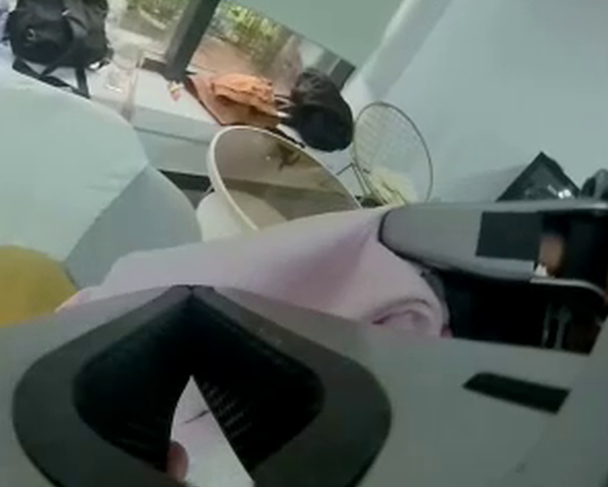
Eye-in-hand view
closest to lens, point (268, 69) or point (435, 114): point (268, 69)
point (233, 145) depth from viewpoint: 101 cm
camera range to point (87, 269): 58 cm
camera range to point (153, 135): 95 cm
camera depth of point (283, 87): 139 cm
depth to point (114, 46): 72 cm
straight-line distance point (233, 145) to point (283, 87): 58 cm
